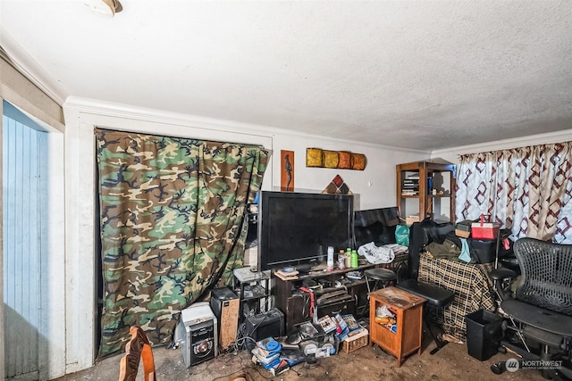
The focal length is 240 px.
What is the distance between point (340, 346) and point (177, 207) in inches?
79.6

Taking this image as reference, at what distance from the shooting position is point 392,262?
9.62 feet

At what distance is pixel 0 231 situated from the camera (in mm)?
1083

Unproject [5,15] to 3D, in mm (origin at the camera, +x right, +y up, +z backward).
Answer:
(-1176, 735, -1015)

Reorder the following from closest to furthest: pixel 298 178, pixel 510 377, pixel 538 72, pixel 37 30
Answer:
pixel 37 30, pixel 538 72, pixel 510 377, pixel 298 178

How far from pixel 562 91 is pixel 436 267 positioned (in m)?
1.88

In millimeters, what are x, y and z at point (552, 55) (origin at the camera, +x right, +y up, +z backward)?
(1402, 709, -1271)

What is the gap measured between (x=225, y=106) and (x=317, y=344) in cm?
227

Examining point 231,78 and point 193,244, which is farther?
point 193,244

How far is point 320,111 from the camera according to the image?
2.23 metres

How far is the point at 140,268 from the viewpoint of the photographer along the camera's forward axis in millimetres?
2166

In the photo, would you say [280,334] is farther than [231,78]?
Yes

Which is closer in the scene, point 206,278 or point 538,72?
point 538,72

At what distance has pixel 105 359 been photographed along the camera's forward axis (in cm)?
209

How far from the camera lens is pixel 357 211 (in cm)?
338

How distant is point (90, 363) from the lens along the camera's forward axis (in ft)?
6.59

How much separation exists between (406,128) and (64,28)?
2.91 m

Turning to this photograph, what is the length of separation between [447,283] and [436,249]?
40 centimetres

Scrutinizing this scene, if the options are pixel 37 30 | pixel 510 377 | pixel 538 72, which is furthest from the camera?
pixel 510 377

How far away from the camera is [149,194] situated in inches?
87.0

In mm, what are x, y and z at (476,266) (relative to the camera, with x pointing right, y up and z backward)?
(1916, -763, -2428)

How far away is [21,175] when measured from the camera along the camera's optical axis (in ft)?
5.83

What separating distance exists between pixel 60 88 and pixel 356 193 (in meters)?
3.25
